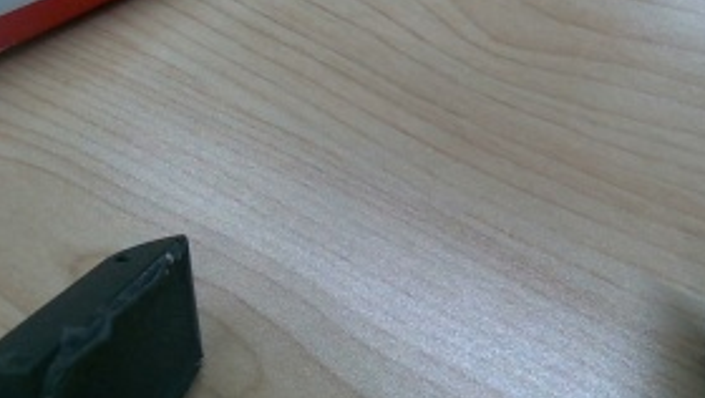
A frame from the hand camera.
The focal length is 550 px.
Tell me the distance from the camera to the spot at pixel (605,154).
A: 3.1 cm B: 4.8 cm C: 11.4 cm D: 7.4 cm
C
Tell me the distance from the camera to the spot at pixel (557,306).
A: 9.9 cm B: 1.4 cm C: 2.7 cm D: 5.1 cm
A
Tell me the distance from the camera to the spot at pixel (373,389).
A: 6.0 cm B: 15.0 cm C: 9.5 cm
C
